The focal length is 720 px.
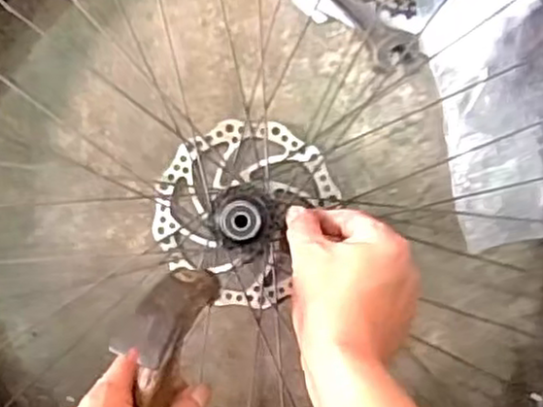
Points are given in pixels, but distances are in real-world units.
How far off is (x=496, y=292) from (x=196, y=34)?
0.33 m

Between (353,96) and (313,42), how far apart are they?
55mm

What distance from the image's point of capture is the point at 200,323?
23.04 inches

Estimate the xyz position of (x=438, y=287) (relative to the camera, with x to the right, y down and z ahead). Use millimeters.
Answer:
(134, 70, 599)

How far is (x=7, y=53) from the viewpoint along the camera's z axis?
23.64 inches

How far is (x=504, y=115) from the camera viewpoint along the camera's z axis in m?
0.58

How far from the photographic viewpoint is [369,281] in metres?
0.44

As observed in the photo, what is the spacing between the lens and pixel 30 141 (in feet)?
1.96

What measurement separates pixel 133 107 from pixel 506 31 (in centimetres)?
30.1

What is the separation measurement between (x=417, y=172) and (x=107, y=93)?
0.871 ft

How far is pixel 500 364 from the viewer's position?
23.79 inches

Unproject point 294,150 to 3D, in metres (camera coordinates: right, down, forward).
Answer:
(0.016, -0.041, 0.587)

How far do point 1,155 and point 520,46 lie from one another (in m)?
0.42

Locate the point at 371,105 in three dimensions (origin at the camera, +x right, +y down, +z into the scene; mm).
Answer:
(78, -78, 601)

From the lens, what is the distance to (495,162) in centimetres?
58.0

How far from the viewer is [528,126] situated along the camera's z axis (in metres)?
0.59

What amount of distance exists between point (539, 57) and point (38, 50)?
406 millimetres

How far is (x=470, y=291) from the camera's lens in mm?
604
